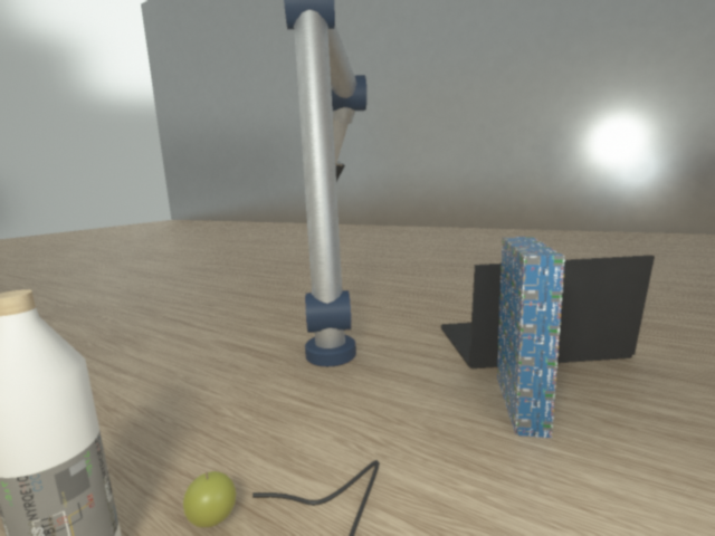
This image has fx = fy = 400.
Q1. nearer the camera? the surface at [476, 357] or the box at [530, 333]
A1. The box at [530, 333] is nearer the lens.

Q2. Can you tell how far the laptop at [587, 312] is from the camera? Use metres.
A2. Around 0.812 metres.

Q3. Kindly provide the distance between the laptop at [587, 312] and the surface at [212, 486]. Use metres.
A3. Close to 0.744 metres.

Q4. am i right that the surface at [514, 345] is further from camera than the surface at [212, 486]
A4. yes

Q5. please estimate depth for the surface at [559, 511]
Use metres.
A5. It's roughly 0.478 metres from the lens.

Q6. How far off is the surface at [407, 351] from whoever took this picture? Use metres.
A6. 0.939 metres from the camera.

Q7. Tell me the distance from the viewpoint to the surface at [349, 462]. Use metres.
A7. It's 0.576 metres away.

